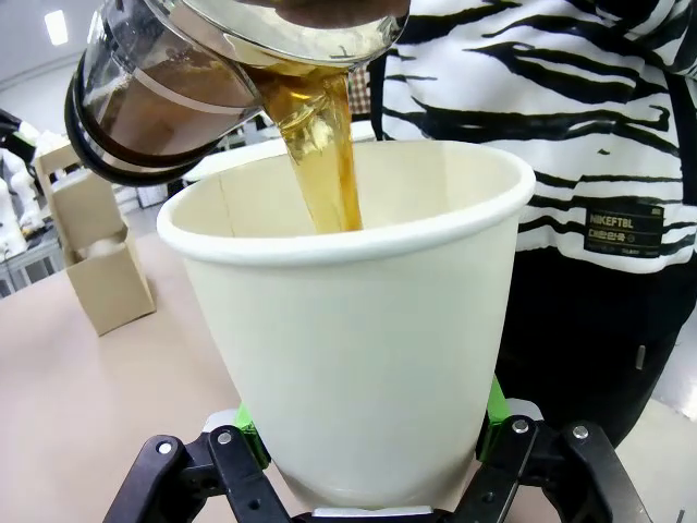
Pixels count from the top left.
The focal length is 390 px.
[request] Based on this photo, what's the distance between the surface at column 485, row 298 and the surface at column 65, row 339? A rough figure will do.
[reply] It's about 51 cm.
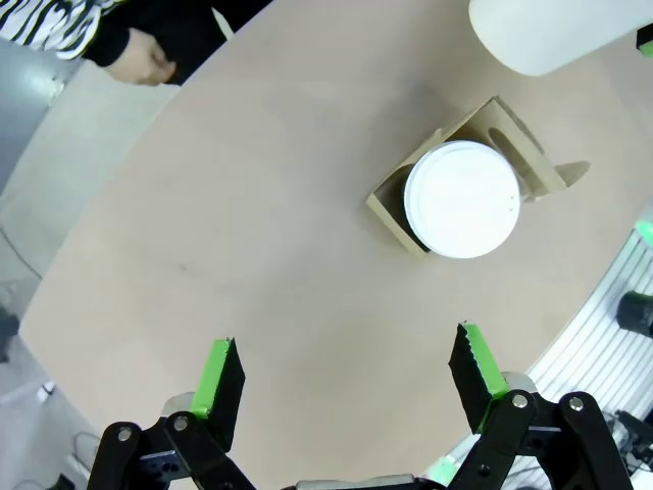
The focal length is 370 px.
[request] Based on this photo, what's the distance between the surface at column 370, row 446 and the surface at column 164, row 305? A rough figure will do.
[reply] It's about 33 cm.
